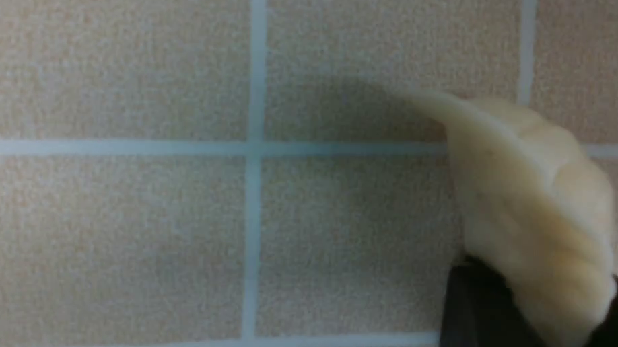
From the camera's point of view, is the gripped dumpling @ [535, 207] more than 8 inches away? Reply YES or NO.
NO
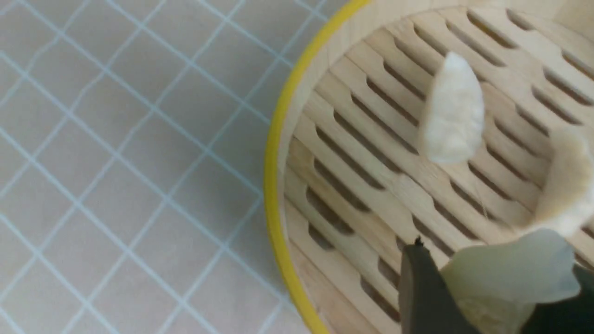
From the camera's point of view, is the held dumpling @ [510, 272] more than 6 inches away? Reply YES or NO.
NO
